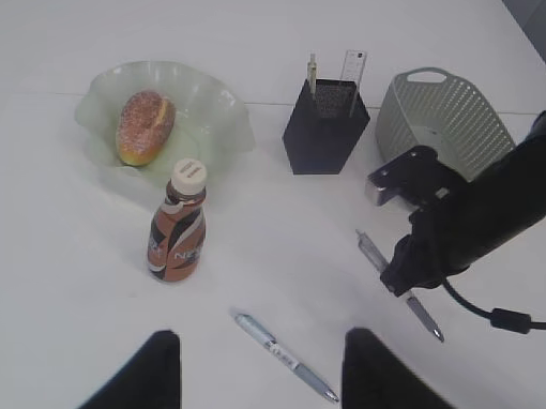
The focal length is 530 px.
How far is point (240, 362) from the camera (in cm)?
55.7
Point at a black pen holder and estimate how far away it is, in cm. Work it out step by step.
Position in the image: (324, 127)
Edge pixels: (307, 174), (344, 82)
Apparent size = sqrt((344 - 307)^2 + (174 - 82)^2) = 99 px
True size: about 13.0 cm
Depth = focal length * true size / apparent size = 530 * 13.0 / 99 = 69.6 cm
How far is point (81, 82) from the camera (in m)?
0.732
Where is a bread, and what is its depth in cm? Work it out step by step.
Position in the image: (147, 120)
Edge pixels: (125, 163), (159, 96)
Apparent size = sqrt((159 - 125)^2 + (163 - 96)^2) = 75 px
True size: about 9.5 cm
Depth = focal length * true size / apparent size = 530 * 9.5 / 75 = 67.1 cm
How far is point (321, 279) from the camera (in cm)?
63.9
